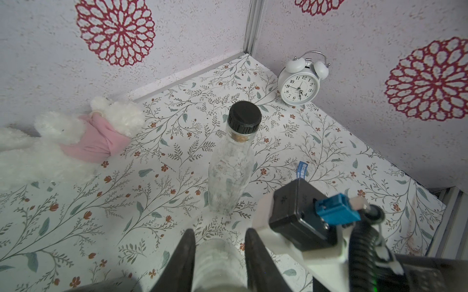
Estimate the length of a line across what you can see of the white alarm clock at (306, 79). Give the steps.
Actual size ≈ 11.0 cm
Endpoints: (285, 67), (319, 86)
Size in pixels = √((319 - 285)² + (86 - 67)²) = 39 px
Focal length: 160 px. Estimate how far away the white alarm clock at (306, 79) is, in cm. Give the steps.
Distance from the camera = focal length · actual size / size in pixels = 160 · 11.0 / 39 = 45.1 cm
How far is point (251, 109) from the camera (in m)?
0.147
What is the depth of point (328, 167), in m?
0.417
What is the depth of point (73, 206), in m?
0.336
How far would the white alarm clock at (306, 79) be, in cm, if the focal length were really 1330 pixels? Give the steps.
Distance from the camera = focal length · actual size / size in pixels = 1330 · 11.0 / 39 = 375.1 cm
